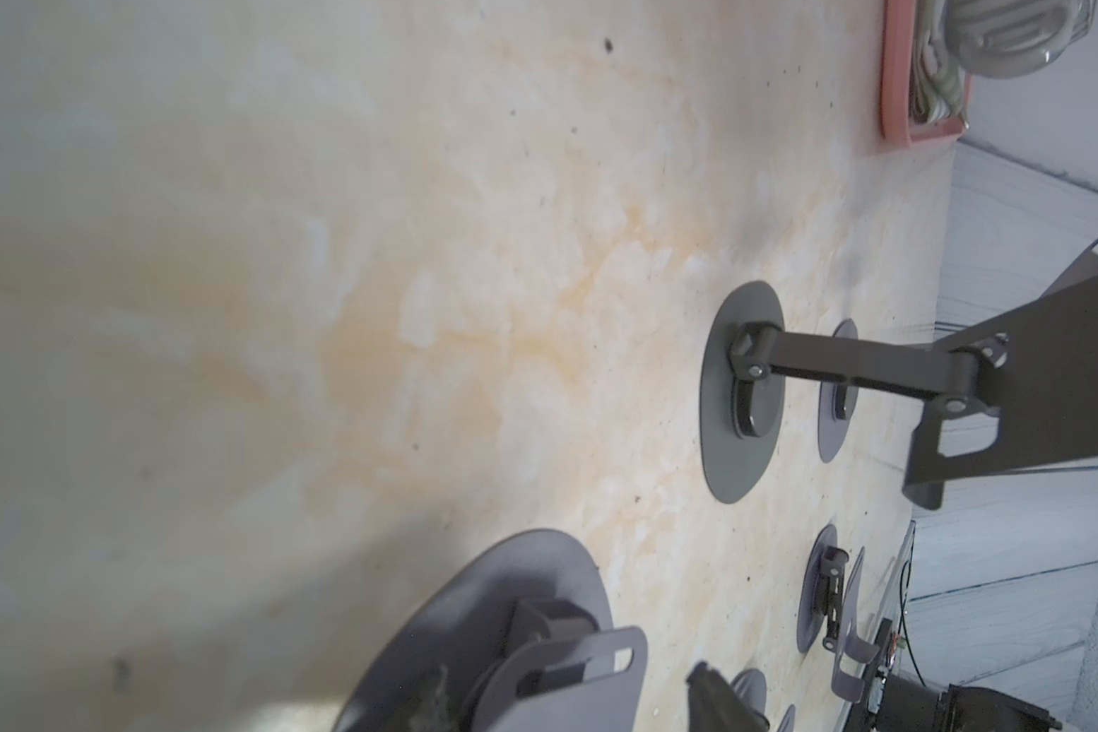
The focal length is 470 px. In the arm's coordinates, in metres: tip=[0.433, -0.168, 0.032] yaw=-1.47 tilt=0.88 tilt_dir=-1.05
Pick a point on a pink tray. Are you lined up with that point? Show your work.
Pink tray: pixel (896, 63)
Spot straight below the gripper: (539, 673)
Error right in the image ≈ 0.286 m
Error up in the image ≈ 0.208 m
Image right, in the arm's axes = (cos(yaw), sin(yaw)) = (cos(-1.47), sin(-1.47)) = (0.101, -0.995)
Image up, in the arm's axes = (-sin(yaw), cos(yaw)) = (0.995, 0.101)
Move = error right × image right + error up × image up = 0.286 × (0.101, -0.995) + 0.208 × (0.995, 0.101) = (0.236, -0.264) m
New position = tip + move = (0.433, -0.168) + (0.236, -0.264) = (0.669, -0.432) m
Distance to move = √(0.236² + (-0.264)²) = 0.354 m
Lined up (within 0.02 m)? 0.354 ≥ 0.02, so no
